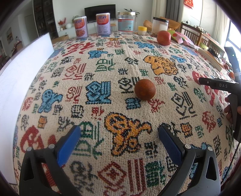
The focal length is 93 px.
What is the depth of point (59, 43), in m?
0.372
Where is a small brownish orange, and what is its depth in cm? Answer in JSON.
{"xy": [145, 89], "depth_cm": 12.2}
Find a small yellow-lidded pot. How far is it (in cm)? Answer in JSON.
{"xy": [142, 30], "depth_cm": 36.1}
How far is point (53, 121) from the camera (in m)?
0.116
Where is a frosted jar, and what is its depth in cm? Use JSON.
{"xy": [160, 25], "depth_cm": 32.6}
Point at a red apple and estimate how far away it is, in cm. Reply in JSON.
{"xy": [164, 38], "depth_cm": 26.8}
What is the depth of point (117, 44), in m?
0.283
